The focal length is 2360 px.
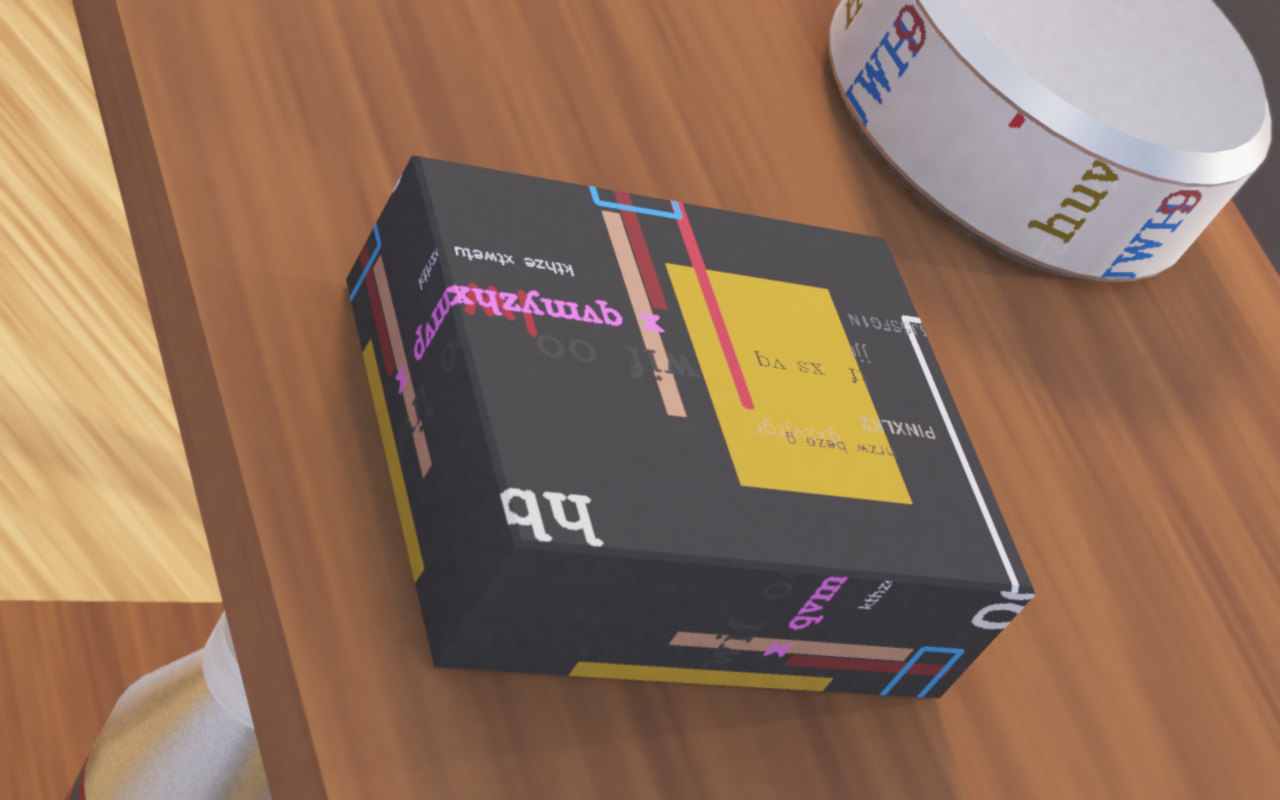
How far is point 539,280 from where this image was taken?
1.104 ft

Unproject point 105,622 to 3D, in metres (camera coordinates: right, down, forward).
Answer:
(-0.146, 0.061, 0.644)

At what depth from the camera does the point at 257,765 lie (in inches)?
18.85

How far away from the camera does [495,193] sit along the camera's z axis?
34.5cm

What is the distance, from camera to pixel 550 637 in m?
0.32

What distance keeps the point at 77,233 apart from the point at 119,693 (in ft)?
0.62

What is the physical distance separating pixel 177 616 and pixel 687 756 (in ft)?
1.17

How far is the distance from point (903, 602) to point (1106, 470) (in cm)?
9.7

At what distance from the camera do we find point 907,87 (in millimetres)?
439

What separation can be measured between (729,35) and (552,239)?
4.99 inches

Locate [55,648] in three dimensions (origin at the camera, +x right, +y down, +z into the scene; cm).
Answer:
(-15.6, 6.6, 63.1)

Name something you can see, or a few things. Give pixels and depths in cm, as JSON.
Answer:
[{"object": "box", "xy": [671, 443], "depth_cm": 32.6}]

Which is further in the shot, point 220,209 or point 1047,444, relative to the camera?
point 1047,444

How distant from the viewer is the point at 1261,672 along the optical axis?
15.76 inches

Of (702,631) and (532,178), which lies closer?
(702,631)

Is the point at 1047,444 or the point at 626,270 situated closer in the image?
the point at 626,270

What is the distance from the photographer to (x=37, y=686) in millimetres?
621

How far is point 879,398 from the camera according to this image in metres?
0.35
